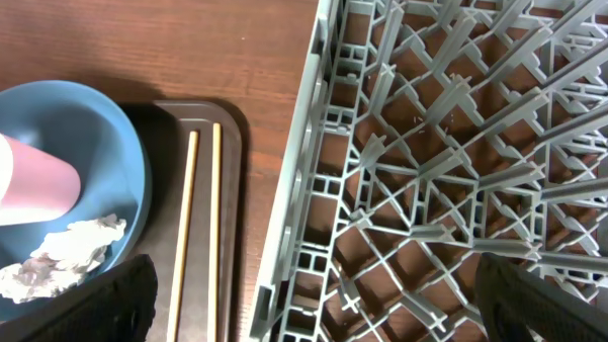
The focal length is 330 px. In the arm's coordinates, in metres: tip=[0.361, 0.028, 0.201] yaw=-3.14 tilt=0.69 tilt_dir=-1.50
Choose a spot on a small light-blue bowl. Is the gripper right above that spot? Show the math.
Small light-blue bowl: pixel (54, 113)
Where the gripper would land: (322, 259)
Gap right in the picture ~ -0.260 m
Gap up in the picture ~ 0.133 m
Picture right, in the arm's axes = (cos(yaw), sin(yaw)) = (cos(-3.14), sin(-3.14)) = (-1.000, -0.002)
Picture up, in the arm's axes = (-sin(yaw), cos(yaw)) = (0.002, -1.000)
Move = gap right * picture right + gap up * picture up = -0.260 * (-1.000, -0.002) + 0.133 * (0.002, -1.000) = (0.260, -0.132) m
New position = tip + move = (0.361, 0.028) + (0.260, -0.132) = (0.621, -0.104) m
Distance to move = sqrt(0.260**2 + (-0.132)**2) = 0.292 m
Lined up (within 0.02 m)? 0.292 >= 0.02, so no
